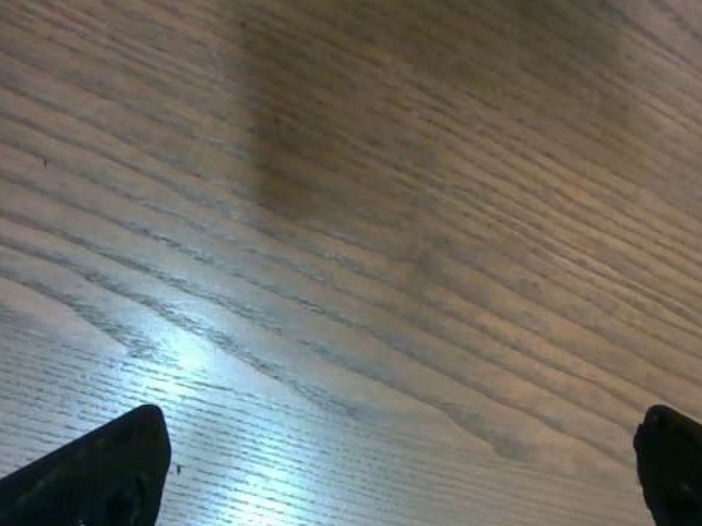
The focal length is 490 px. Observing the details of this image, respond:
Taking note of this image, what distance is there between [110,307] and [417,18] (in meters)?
0.157

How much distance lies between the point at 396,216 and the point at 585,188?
0.082 metres

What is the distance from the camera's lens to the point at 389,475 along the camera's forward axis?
21.5 centimetres

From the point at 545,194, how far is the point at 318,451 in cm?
14.5

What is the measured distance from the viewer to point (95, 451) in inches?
3.11

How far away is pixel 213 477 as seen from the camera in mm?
207

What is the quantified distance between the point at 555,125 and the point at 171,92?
14.6 cm

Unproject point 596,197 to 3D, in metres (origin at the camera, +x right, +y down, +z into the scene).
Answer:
(0.105, -0.028, 0.199)

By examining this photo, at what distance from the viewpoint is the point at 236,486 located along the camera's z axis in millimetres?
209

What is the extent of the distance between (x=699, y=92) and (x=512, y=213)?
0.322 feet

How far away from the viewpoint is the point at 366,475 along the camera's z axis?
0.214 metres

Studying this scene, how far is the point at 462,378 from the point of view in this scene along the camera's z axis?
0.687 ft

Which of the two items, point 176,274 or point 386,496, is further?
point 386,496

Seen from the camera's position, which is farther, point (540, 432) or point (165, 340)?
point (540, 432)

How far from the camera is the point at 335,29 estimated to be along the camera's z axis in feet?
0.579

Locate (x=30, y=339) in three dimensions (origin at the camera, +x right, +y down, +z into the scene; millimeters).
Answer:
(-116, 28, 189)

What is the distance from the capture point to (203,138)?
0.180m

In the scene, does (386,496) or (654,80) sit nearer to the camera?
(654,80)

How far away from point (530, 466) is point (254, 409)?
0.428 feet

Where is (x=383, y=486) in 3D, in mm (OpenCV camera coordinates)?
(15, 100, 216)

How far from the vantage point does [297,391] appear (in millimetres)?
203
